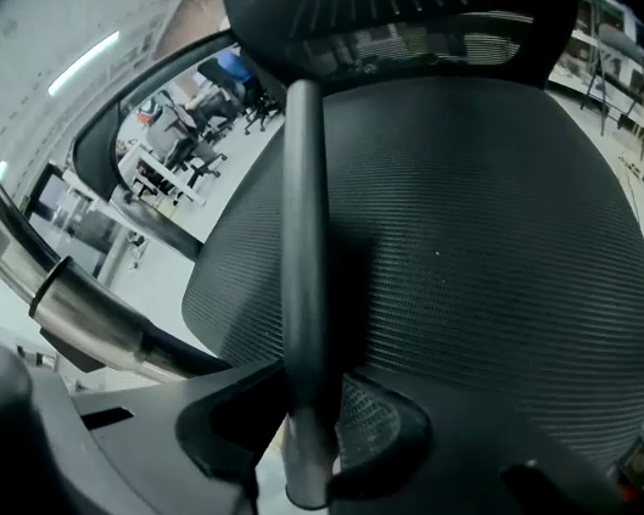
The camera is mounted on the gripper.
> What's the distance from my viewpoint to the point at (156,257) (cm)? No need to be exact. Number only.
171
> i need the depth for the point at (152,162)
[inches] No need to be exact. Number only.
42
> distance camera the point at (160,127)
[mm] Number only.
1263
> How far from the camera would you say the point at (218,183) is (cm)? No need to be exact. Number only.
169
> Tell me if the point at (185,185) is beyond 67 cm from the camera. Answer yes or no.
yes
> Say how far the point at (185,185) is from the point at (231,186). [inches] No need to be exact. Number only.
16
